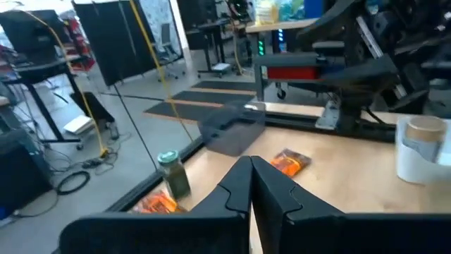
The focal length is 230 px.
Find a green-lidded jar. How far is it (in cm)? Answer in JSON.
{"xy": [174, 173], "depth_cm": 47.6}
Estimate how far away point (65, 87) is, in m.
3.260
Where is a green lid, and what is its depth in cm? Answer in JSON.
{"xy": [168, 157], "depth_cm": 47.2}
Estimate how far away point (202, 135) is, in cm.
66.4
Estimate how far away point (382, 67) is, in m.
0.253
